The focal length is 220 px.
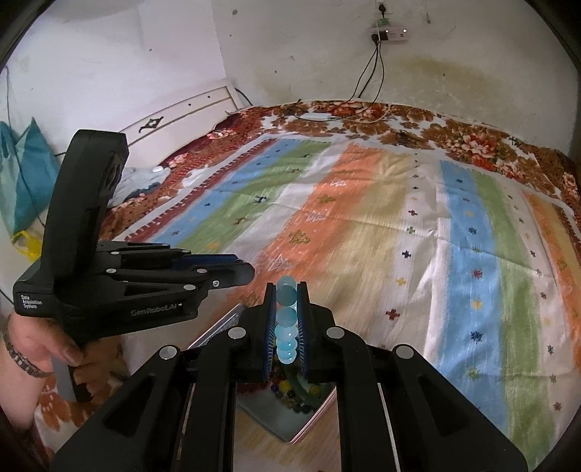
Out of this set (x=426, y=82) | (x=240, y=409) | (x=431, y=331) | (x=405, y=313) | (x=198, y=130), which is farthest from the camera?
(x=198, y=130)

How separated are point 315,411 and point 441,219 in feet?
1.327

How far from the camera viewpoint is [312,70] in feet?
2.986

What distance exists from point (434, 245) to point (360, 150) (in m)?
0.438

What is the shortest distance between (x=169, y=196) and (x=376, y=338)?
672 mm

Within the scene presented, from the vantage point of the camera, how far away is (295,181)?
22.13 inches

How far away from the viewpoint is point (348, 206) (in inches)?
17.91

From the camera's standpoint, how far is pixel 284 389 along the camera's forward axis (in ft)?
0.694

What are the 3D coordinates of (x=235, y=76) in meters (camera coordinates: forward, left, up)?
(1.108, 0.341, 1.018)

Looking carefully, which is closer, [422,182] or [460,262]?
[460,262]

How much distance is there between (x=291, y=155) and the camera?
2.277 feet

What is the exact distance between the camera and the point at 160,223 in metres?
0.512

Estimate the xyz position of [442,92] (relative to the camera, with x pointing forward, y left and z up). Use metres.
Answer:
(0.666, -0.693, 0.661)

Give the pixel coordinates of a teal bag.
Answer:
(22, 174)

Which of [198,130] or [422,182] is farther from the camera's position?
[198,130]

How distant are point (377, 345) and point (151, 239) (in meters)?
0.509

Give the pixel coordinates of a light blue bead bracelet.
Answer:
(285, 319)

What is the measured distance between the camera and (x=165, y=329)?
283mm

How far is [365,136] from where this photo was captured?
763 mm
